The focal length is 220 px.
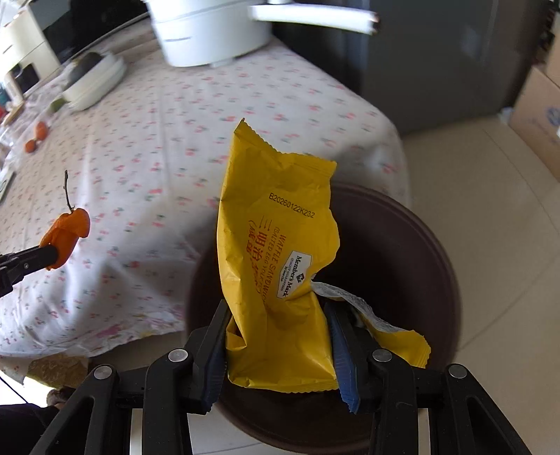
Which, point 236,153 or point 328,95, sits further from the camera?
point 328,95

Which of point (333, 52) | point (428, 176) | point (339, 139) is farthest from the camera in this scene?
point (428, 176)

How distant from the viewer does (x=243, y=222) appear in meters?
0.091

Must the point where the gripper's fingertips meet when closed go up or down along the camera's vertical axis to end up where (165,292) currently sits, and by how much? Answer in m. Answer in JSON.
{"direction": "down", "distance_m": 0.037}

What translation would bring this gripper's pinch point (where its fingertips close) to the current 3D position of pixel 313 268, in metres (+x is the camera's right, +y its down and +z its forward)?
(0.015, -0.021, -0.028)

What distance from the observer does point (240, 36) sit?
0.317 m

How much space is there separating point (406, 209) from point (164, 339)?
510mm

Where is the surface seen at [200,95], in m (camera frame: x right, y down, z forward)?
(-0.121, -0.223, 0.325)

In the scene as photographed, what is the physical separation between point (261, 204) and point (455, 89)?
0.763 m

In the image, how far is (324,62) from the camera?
44.1 centimetres

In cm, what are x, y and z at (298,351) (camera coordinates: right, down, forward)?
(1.0, 5.1, 9.4)

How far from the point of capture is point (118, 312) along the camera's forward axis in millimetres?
257

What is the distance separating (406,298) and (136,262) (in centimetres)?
30.2

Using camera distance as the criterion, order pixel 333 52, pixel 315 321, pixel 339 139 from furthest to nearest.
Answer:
pixel 333 52 > pixel 339 139 > pixel 315 321

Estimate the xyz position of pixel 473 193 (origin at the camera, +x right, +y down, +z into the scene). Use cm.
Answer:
(51.2, -10.3, 45.8)

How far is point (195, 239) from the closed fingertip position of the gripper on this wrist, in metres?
0.125

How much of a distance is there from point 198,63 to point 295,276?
0.444 metres

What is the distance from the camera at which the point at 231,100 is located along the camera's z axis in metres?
0.300

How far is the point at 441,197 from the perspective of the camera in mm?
466

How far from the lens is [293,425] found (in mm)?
172

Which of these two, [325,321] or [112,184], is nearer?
[325,321]

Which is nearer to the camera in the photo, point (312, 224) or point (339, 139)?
point (312, 224)

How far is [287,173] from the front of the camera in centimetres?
9.6

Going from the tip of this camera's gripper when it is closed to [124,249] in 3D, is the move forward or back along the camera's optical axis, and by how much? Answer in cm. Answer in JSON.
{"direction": "forward", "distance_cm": 6.9}

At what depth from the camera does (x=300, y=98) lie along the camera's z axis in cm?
28.1

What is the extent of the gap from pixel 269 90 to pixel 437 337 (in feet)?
1.216

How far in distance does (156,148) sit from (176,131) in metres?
0.037
